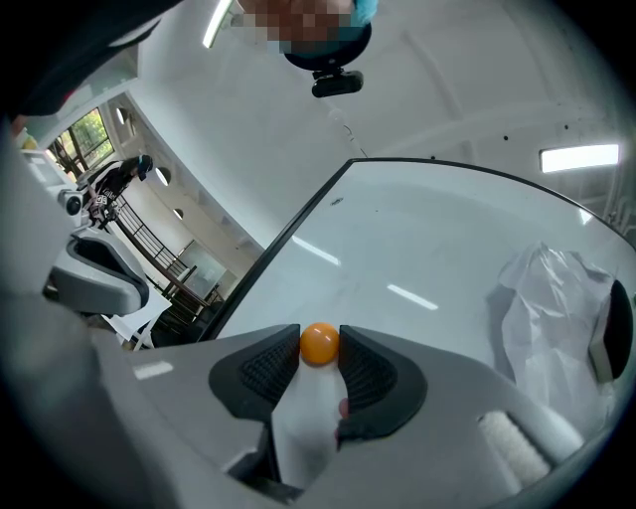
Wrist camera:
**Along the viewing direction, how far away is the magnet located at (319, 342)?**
0.10 m

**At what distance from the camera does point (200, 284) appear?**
5.00 m

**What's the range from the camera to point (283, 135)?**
2.15 m

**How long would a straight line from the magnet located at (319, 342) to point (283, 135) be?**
2.97 m

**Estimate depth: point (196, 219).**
4.15 m

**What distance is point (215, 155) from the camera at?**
2.07 m

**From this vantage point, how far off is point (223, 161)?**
2.20 m

